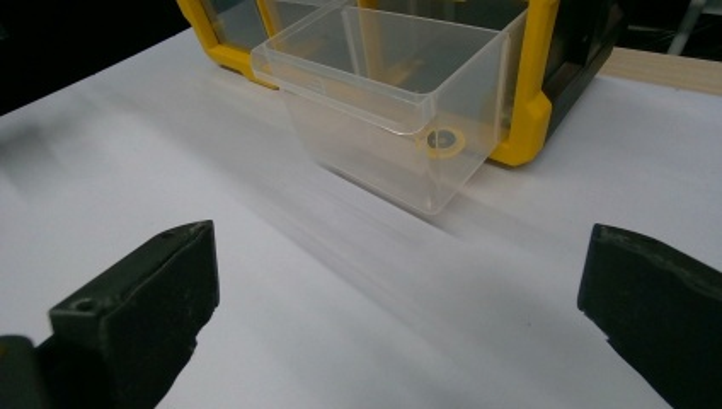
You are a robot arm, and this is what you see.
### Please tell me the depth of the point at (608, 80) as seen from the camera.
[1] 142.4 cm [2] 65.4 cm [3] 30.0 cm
3

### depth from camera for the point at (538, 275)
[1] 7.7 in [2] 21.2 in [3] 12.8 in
1

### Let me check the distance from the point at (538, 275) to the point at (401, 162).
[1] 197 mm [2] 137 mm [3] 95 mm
3

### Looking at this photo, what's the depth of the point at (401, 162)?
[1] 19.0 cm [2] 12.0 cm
1

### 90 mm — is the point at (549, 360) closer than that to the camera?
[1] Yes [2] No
2

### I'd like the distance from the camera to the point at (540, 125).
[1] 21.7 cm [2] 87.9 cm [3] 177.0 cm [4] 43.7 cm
1

